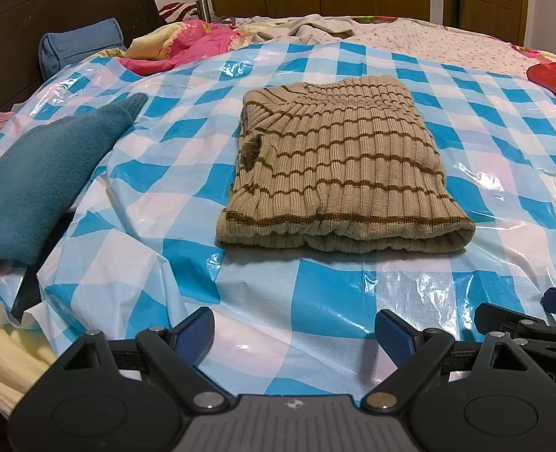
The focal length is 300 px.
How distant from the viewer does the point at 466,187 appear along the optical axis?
0.788ft

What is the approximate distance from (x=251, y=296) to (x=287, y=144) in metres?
0.130

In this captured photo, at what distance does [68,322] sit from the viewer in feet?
0.560

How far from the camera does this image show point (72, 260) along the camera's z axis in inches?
7.32

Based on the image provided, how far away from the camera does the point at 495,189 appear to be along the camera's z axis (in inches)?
9.31

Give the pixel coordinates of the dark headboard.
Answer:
(27, 17)

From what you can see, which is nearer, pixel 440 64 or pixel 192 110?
pixel 192 110

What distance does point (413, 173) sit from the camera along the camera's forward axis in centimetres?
20.6

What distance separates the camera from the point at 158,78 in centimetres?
50.5

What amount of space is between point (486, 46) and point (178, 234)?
1014 mm

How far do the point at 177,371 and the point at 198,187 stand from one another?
0.227 m

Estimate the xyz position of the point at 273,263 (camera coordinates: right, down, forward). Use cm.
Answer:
(-0.3, 2.6, 20.4)

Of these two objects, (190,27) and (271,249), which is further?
(190,27)

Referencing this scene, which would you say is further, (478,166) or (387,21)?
(387,21)

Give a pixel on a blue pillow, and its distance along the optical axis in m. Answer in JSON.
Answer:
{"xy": [81, 47], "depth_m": 0.673}

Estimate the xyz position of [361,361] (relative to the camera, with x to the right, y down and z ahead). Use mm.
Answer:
(48, 79, 155)

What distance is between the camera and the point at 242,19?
3.505 ft

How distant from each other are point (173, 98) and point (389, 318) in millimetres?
521

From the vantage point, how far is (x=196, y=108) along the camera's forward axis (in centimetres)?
42.4
